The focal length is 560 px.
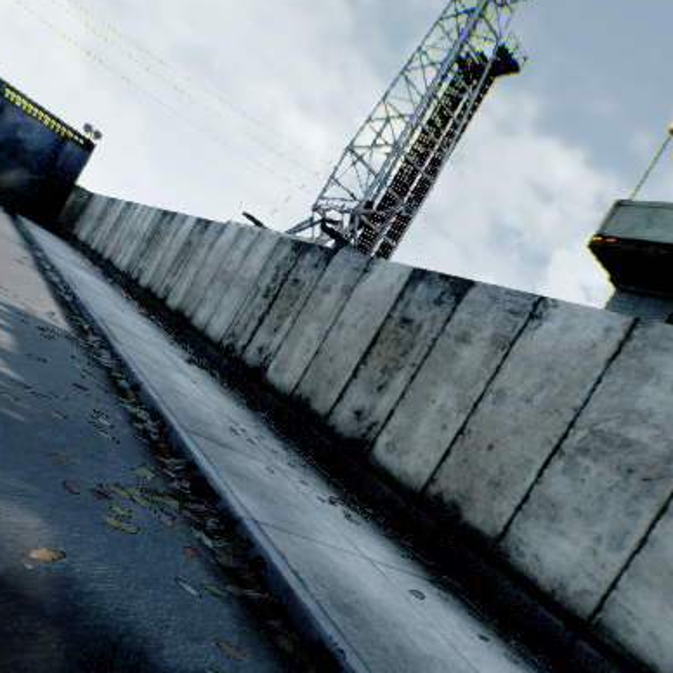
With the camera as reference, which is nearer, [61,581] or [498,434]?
[61,581]

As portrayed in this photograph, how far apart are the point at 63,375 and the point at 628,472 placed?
5.82 m

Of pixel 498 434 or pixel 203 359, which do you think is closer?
pixel 498 434

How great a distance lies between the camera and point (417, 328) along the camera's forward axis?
8302mm

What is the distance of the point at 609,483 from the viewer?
530 cm

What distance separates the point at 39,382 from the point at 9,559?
315 centimetres

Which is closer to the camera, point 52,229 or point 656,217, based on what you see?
point 656,217

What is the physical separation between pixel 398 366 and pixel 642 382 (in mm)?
3359

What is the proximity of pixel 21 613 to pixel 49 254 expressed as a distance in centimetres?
1811

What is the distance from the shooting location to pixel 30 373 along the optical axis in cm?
529

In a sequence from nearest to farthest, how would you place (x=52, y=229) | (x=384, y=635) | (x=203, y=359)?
(x=384, y=635), (x=203, y=359), (x=52, y=229)

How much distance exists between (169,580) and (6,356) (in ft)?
11.6

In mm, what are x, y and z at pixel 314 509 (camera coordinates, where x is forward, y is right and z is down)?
(5622, -236, 1830)

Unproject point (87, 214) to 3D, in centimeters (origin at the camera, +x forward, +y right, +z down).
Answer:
(3368, -1487, -703)

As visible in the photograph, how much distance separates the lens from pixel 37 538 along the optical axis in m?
2.66

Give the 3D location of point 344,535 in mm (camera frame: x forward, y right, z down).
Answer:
(5290, 70, 1986)

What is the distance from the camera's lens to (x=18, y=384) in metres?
4.79

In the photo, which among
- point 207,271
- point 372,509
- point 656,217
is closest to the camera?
point 372,509

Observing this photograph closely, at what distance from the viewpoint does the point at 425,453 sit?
23.1 feet

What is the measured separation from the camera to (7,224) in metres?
23.1

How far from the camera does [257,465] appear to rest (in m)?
6.05

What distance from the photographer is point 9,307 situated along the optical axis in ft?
25.2

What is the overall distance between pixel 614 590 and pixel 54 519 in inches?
182
